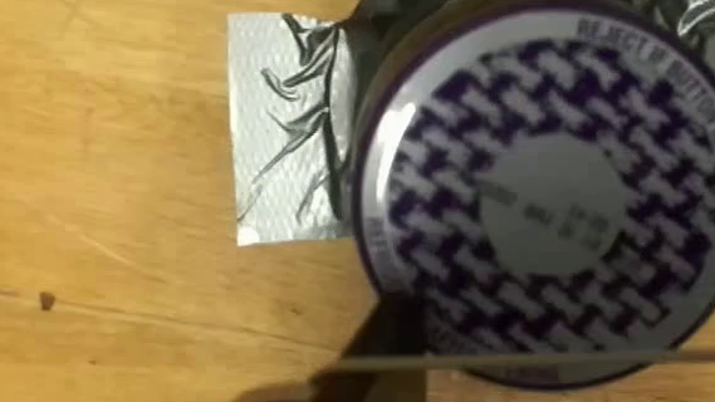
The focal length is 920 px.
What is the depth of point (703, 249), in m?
0.14
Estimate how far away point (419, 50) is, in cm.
13.7
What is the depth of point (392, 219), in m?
0.14
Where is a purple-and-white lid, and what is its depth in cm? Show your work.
Pixel: (553, 171)
Endpoints: (550, 8), (556, 351)
Span in the image = sqrt((556 - 550)^2 + (351 - 8)^2) = 343 px
Real span ≈ 5.3 cm
Depth = focal length * real span / span in the image = 920 * 5.3 / 343 = 14.2 cm
